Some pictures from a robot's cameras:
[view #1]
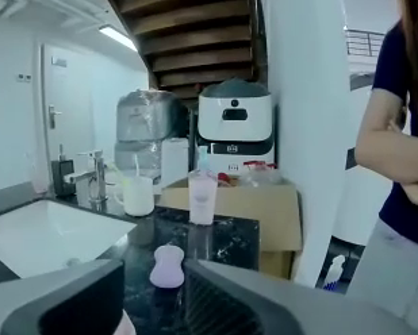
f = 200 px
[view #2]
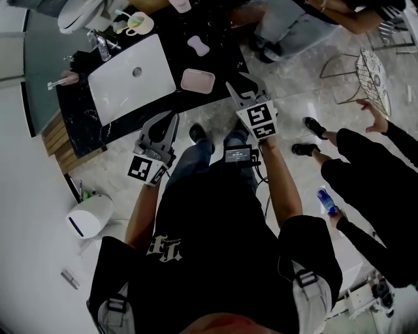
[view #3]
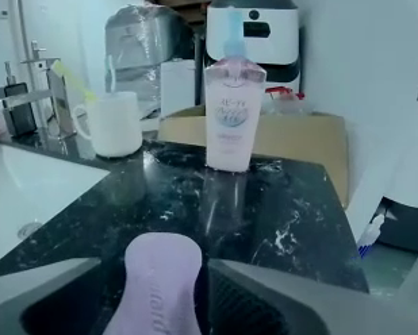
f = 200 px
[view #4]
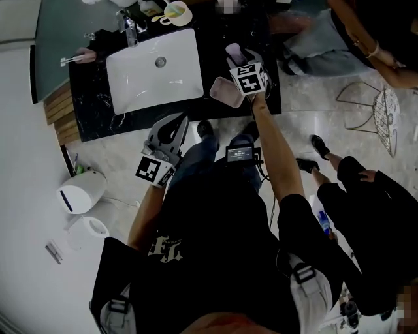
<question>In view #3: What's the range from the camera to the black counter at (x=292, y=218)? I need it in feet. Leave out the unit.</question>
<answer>0.7</answer>
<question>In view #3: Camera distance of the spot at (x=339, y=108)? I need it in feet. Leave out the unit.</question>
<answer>2.3</answer>
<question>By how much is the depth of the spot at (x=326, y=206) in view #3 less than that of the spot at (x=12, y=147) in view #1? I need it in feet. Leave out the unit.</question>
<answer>4.7</answer>
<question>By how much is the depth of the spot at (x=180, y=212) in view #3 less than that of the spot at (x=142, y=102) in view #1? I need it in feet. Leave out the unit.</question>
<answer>4.5</answer>
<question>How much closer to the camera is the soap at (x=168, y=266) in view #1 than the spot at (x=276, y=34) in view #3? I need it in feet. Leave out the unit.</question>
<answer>2.2</answer>
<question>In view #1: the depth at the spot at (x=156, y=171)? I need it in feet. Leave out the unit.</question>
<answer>5.2</answer>
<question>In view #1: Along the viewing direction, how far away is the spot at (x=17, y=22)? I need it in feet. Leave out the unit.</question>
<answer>4.7</answer>
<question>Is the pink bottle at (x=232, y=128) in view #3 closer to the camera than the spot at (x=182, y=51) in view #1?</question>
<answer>yes</answer>
